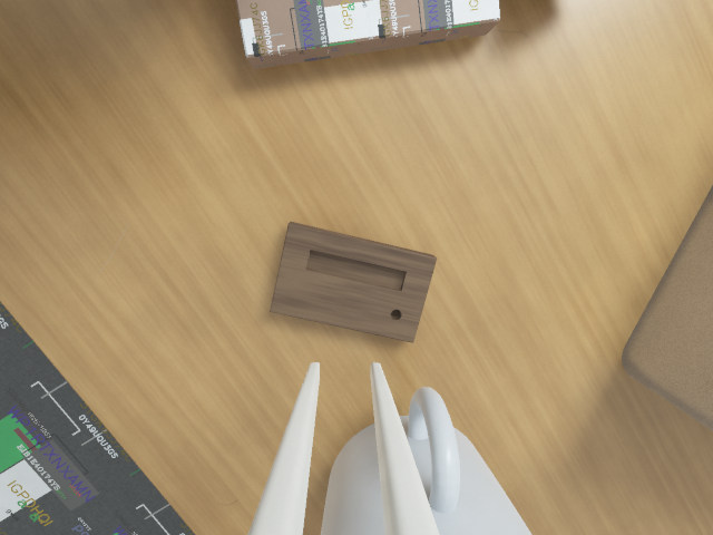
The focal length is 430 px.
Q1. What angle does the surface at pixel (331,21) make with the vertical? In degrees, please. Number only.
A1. 90

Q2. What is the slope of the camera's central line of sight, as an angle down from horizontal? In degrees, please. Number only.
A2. 79

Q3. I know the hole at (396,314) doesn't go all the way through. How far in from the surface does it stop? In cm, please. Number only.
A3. 0.5

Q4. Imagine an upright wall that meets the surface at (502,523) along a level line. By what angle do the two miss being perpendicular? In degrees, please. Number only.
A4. 88

